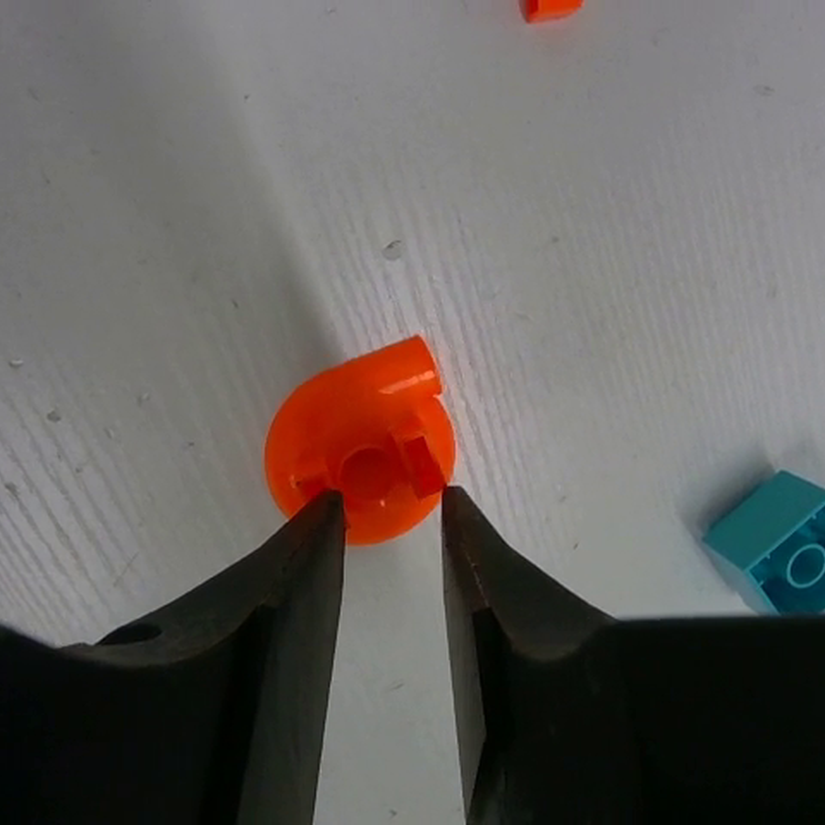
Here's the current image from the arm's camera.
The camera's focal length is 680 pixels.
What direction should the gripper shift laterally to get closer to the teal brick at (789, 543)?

right

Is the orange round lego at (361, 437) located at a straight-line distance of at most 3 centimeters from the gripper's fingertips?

yes

